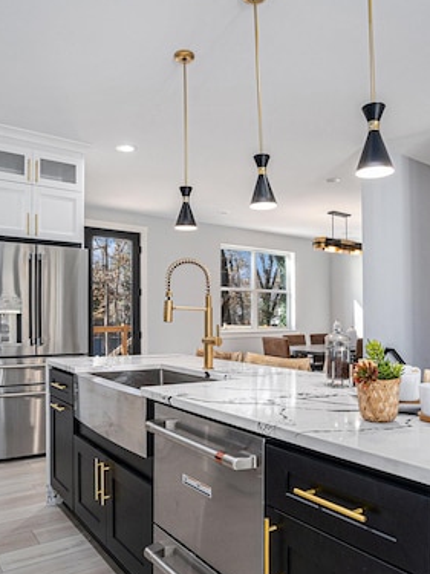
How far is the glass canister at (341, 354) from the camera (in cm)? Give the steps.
Endpoints: (339, 322), (337, 387)
True size: about 25.3 cm
Size in pixels = sqrt((339 - 337)^2 + (387 - 322)^2) = 65 px
Focal length: about 490 px
Depth = focal length * true size / size in pixels = 490 * 25.3 / 65 = 190.7 cm
